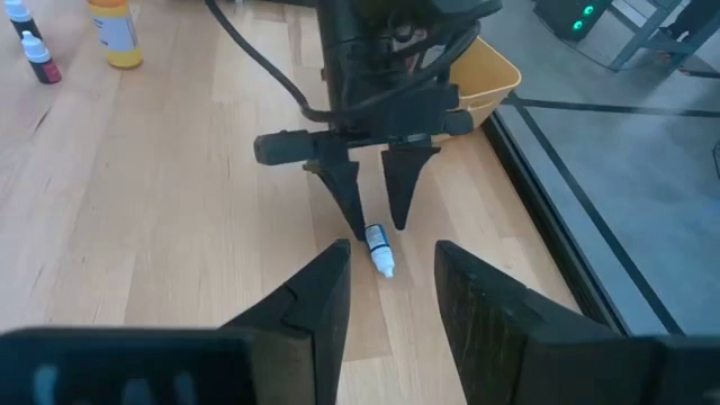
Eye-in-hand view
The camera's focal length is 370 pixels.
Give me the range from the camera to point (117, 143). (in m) 0.337
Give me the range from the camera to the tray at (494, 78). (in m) 0.454
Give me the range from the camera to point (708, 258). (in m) 1.734
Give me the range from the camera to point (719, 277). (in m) 1.669
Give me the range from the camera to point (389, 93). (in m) 0.248
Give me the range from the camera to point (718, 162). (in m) 2.315
